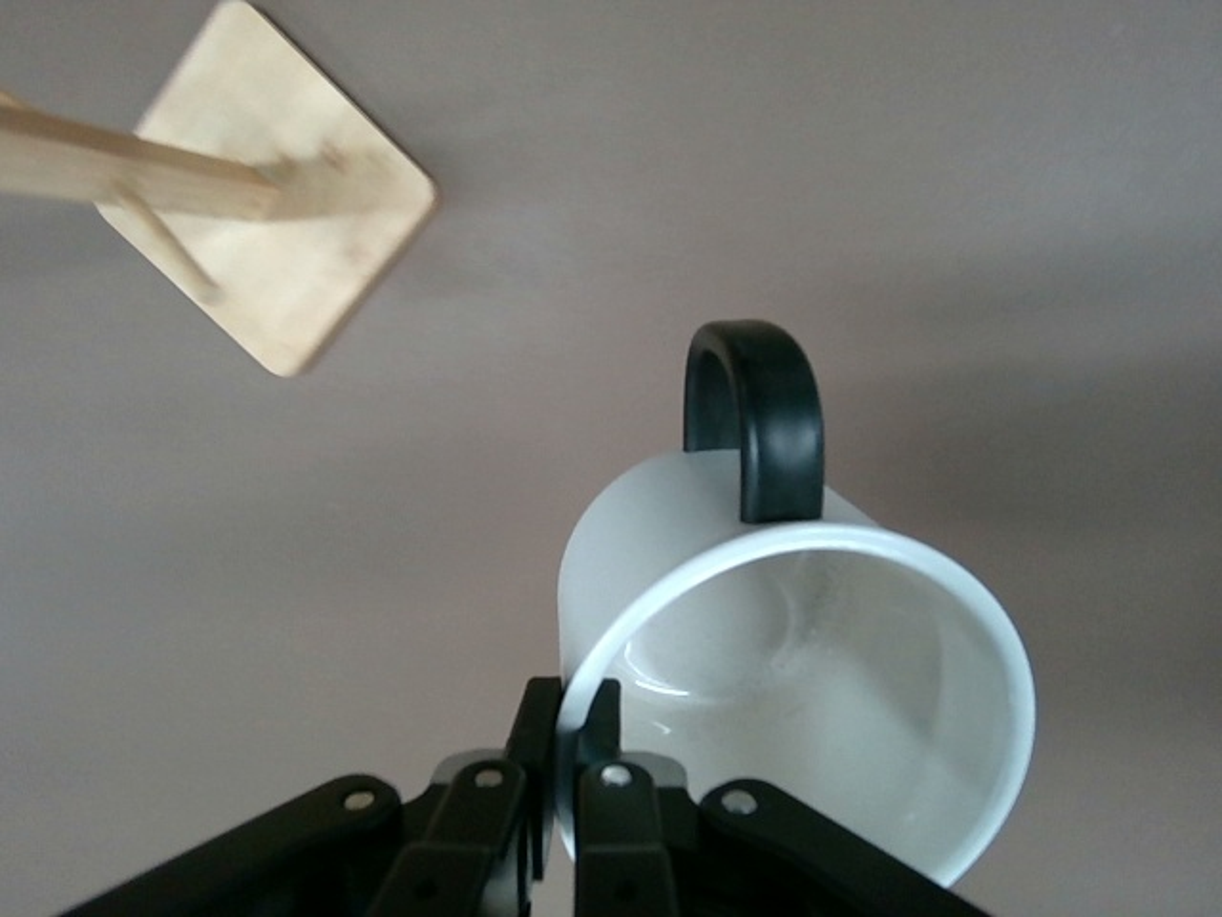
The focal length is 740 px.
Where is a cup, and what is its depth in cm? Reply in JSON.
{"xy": [791, 644], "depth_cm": 21.9}
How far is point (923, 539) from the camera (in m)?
0.465
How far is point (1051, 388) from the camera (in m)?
0.435
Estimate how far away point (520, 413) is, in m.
0.472
